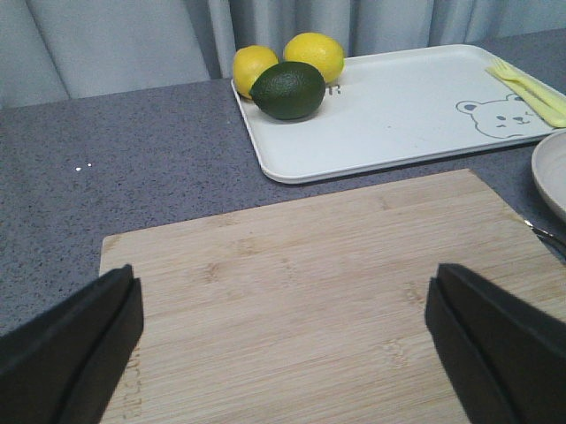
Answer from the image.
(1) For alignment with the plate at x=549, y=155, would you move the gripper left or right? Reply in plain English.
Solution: The plate at x=549, y=155 lies to the gripper's right.
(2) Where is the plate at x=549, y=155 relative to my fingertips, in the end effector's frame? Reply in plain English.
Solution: The TCP reaches the plate at x=549, y=155 after a tool-frame translation of 254 mm right, 38 mm down and 298 mm forward.
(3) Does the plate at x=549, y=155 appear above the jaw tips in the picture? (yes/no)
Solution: Yes.
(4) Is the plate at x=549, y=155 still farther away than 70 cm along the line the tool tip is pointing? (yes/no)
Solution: no
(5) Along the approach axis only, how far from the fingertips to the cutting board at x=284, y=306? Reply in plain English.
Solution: The forward offset of the cutting board at x=284, y=306 from the gripper's fingertips along the gripper's axis is 144 mm.
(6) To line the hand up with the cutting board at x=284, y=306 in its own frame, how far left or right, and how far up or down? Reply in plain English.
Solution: To line the gripper up with the cutting board at x=284, y=306 in its own frame, it should move 3 mm right and 98 mm down.
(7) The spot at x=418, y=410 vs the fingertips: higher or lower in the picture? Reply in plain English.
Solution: In the picture, the spot at x=418, y=410 appears lower than the fingertips.
